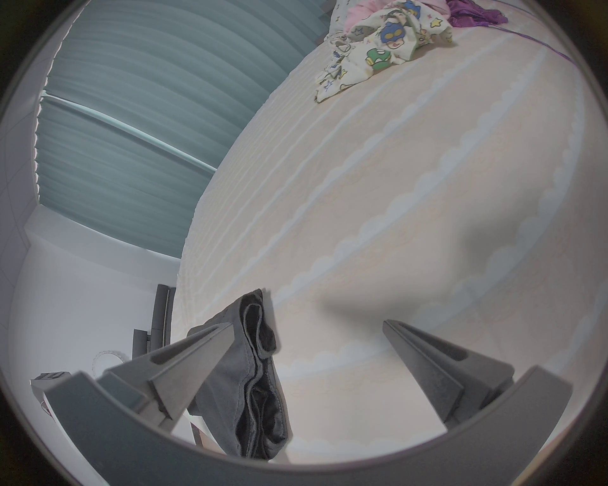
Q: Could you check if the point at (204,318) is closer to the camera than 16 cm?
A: No.
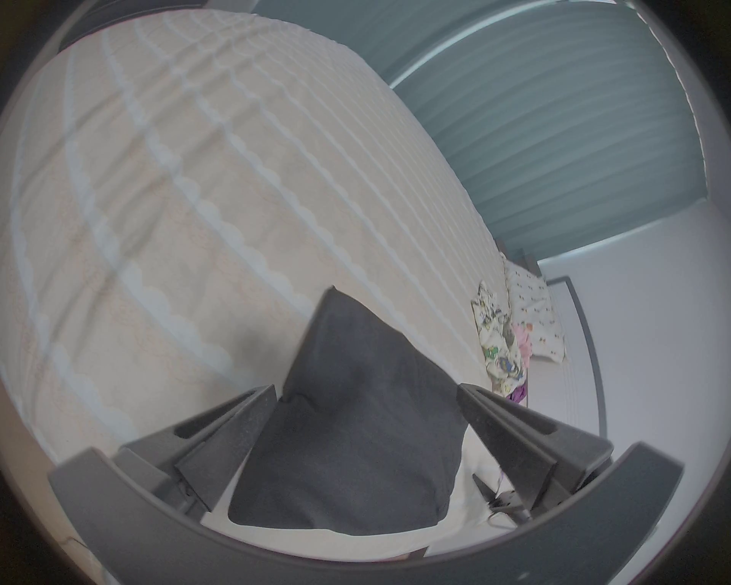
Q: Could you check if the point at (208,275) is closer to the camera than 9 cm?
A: No.
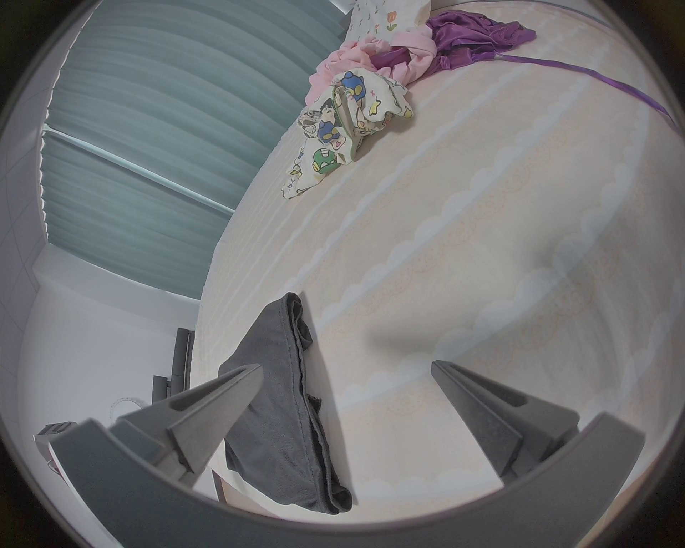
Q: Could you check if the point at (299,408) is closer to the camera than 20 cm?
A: Yes.
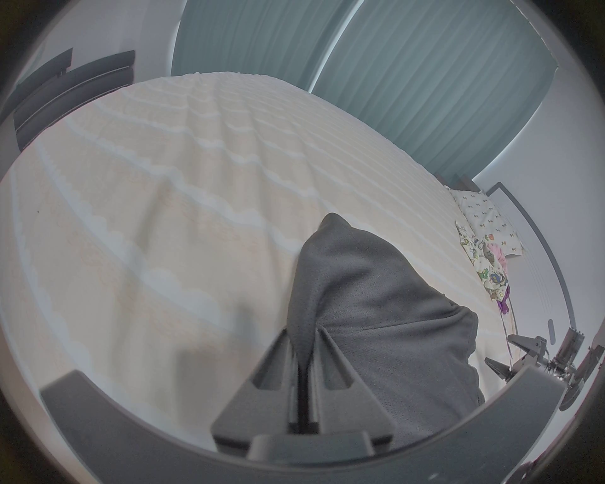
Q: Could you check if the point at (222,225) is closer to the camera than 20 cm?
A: Yes.
